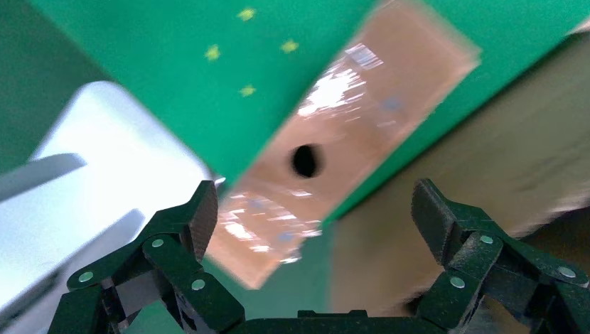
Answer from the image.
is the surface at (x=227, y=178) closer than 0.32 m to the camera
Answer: No
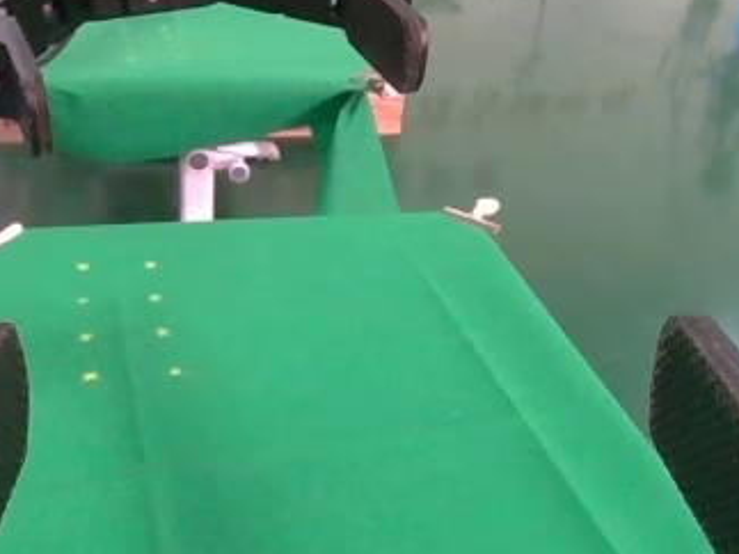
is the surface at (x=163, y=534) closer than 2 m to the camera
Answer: Yes
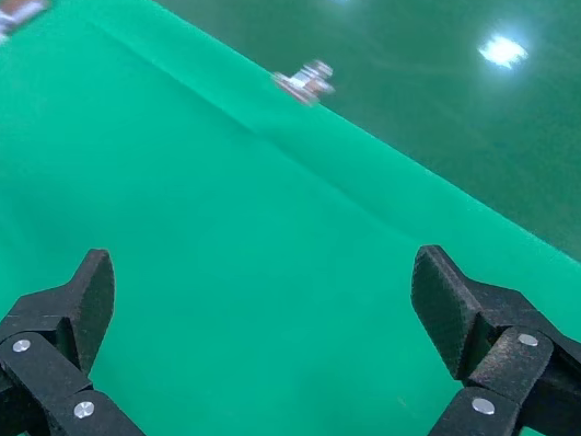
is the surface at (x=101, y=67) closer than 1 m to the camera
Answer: Yes
